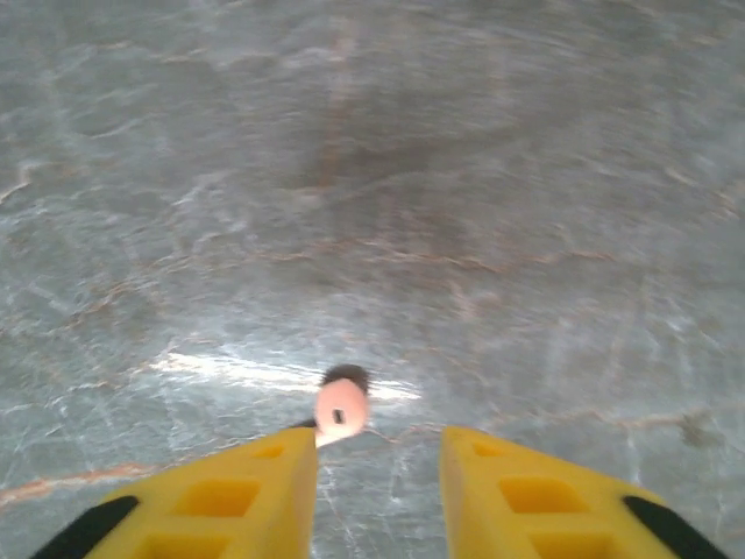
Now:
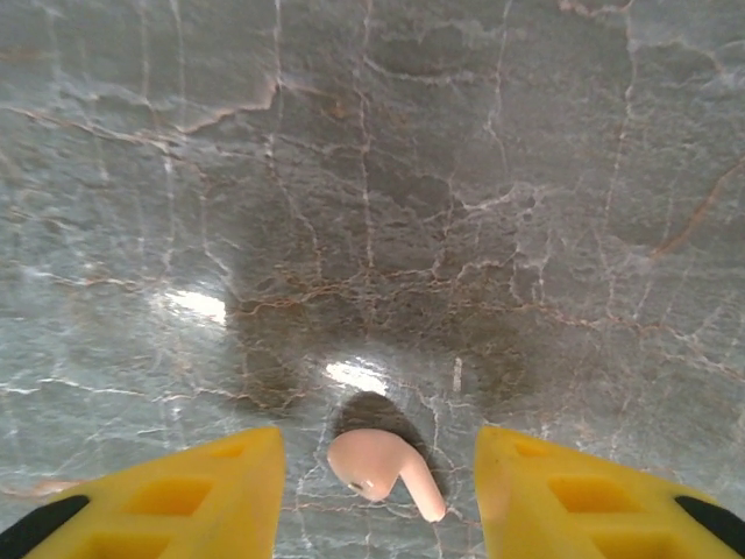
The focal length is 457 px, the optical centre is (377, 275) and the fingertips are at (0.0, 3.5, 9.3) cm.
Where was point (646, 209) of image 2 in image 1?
[292, 163]
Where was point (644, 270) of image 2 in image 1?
[316, 205]
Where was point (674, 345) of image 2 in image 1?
[369, 250]
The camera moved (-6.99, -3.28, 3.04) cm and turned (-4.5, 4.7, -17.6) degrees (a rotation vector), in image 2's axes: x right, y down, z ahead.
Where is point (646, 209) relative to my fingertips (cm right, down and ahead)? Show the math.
In image 1: (292, 163)
Lens distortion: small
Corrected for the turn = (292, 163) rotated by (4.5, -4.7, 17.6) degrees = (296, 95)
Parallax in x = 296 − 646 = -350 px
Pixels from centre = 296 − 377 = -81 px
Depth = (focal length × move right − pixels from centre × move ahead) / parallax = (457 × (-6.99) − (-81) × 3.04) / (-350) = (-3194.43 − (-246.24)) / (-350) = -2948.19 / (-350) = 8.4 cm
Right of the camera = (x − centre x) × depth / focal length = (646 − 377) × 8.4 / 457 = 4.9 cm
Down from the camera = (y − centre y) × depth / focal length = (209 − 275) × 8.4 / 457 = -1.2 cm
Offset = (right, down, depth) − fingertips = (4.9, -1.2, 8.4) − (0.0, 3.5, 9.3) = (4.9, -4.7, -0.9) cm
Would the fingertips close on that exact spot? no
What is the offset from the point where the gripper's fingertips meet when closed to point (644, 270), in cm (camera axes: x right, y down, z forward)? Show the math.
In image 1: (316, 205)
Lens distortion: small
Corrected for the turn = (316, 205) rotated by (4.5, -4.7, 17.6) degrees = (307, 146)
Parallax in x = 307 − 644 = -337 px
Pixels from centre = 307 − 377 = -70 px
Depth = (focal length × move right − pixels from centre × move ahead) / parallax = (457 × (-6.99) − (-70) × 3.04) / (-337) = (-3194.43 − (-212.8)) / (-337) = -2981.63 / (-337) = 8.8 cm
Right of the camera = (x − centre x) × depth / focal length = (644 − 377) × 8.8 / 457 = 5.1 cm
Down from the camera = (y − centre y) × depth / focal length = (270 − 275) × 8.8 / 457 = -0.1 cm
Offset = (right, down, depth) − fingertips = (5.1, -0.1, 8.8) − (0.0, 3.5, 9.3) = (5.1, -3.6, -0.5) cm
Would the fingertips close on that exact spot? no
